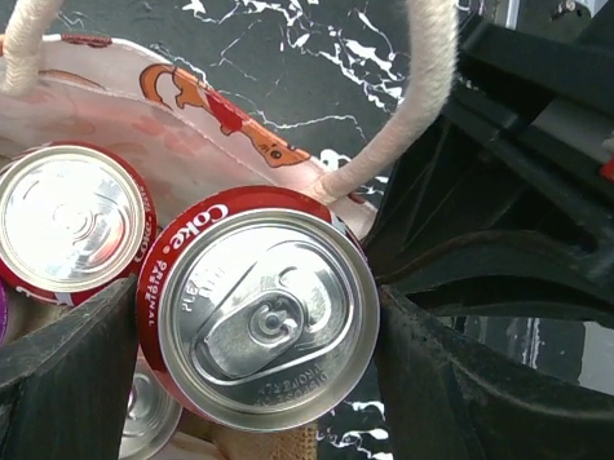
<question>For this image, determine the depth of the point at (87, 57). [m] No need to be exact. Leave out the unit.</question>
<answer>0.17</answer>
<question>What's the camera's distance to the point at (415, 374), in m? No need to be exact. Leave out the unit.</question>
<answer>0.09</answer>
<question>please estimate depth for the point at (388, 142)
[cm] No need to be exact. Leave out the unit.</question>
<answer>13</answer>
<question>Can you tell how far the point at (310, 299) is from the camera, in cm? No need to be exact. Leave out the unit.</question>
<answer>13</answer>
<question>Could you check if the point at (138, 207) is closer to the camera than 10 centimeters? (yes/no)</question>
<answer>no</answer>
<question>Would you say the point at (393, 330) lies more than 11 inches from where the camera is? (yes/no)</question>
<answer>no</answer>
